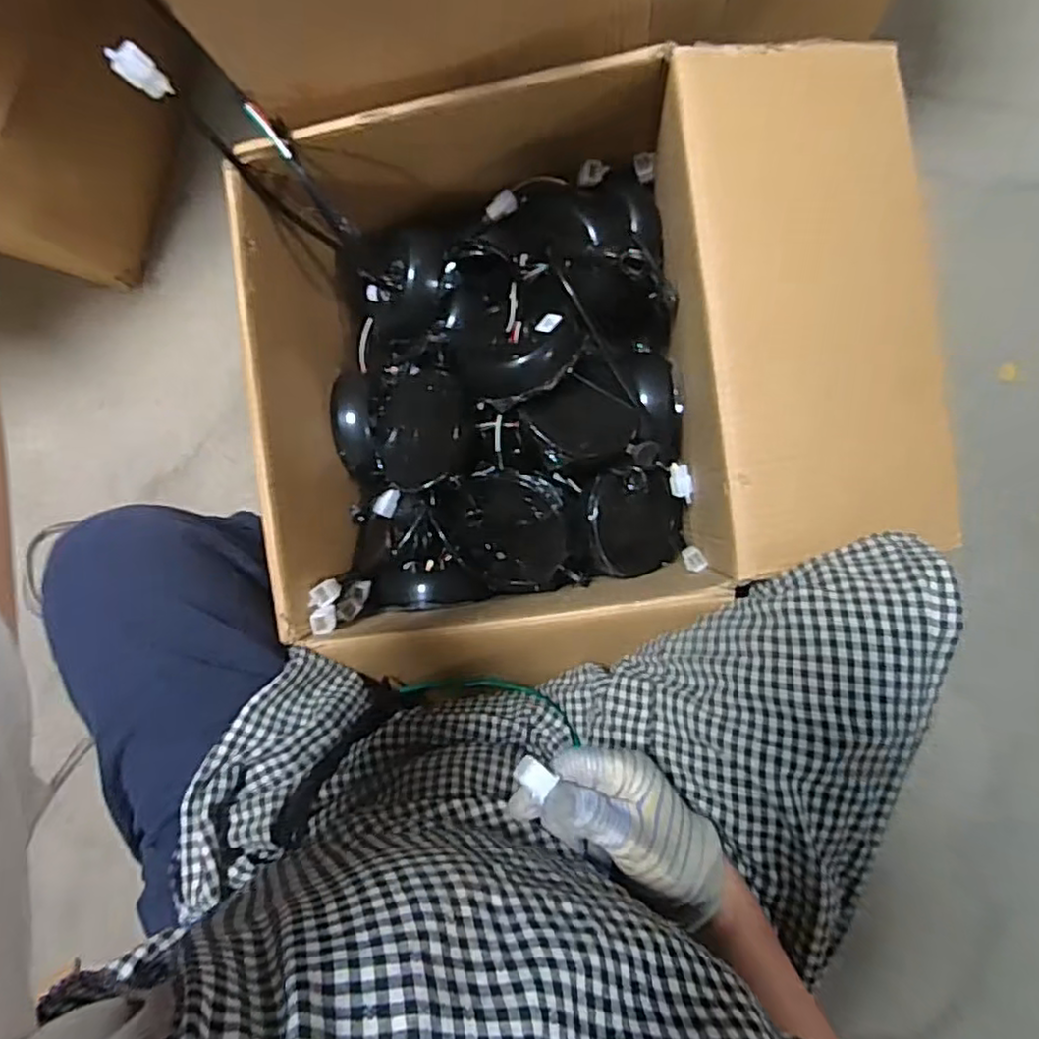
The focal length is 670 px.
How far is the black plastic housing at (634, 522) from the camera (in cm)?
67.7
